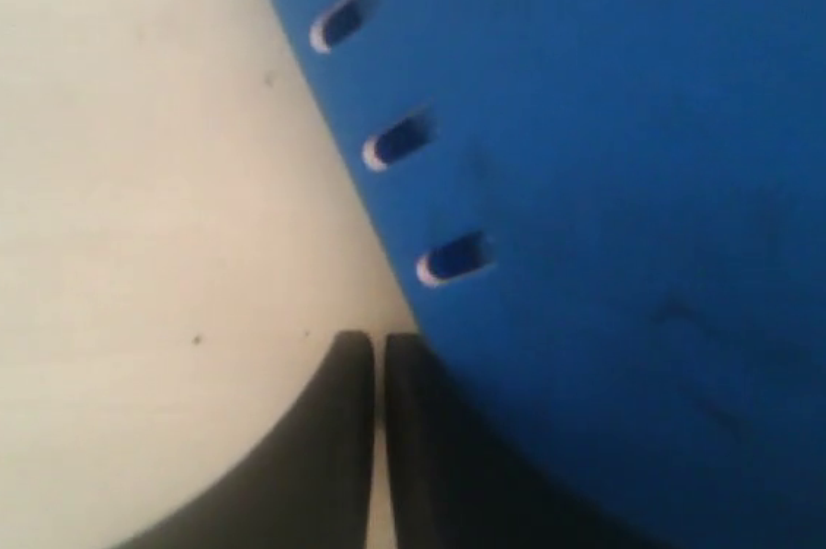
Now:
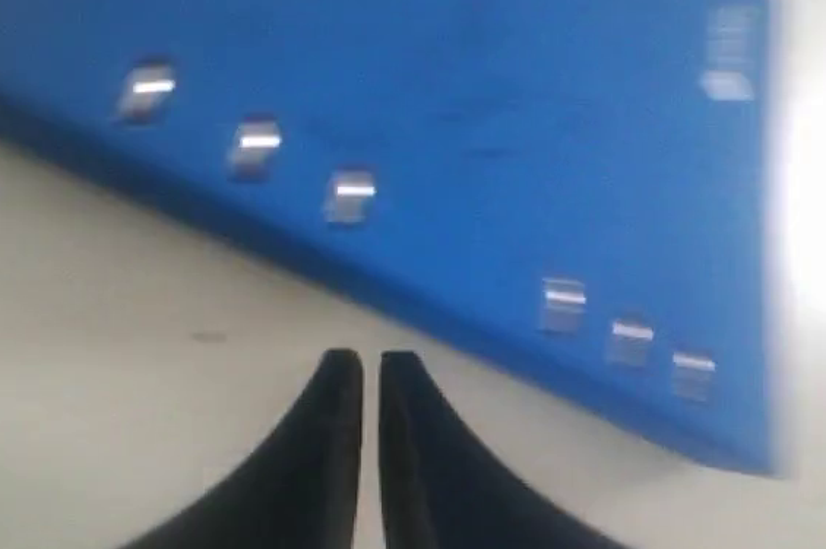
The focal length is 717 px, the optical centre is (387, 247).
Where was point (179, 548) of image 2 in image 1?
on the gripper
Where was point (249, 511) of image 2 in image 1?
on the gripper
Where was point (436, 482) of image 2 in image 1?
on the gripper
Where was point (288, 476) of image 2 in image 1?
on the gripper
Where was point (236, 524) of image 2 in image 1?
on the gripper
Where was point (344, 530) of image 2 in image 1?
on the gripper
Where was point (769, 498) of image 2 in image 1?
out of view
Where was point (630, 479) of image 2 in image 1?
out of view
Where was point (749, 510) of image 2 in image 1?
out of view
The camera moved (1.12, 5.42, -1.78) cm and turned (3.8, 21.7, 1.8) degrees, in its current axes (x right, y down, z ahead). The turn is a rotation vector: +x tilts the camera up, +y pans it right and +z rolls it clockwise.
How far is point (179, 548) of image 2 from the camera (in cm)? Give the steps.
In image 1: it moves with the camera, so can't triangulate
Depth ≈ 6.0 cm
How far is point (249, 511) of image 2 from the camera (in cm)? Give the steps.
In image 1: it moves with the camera, so can't triangulate
Depth ≈ 6.8 cm
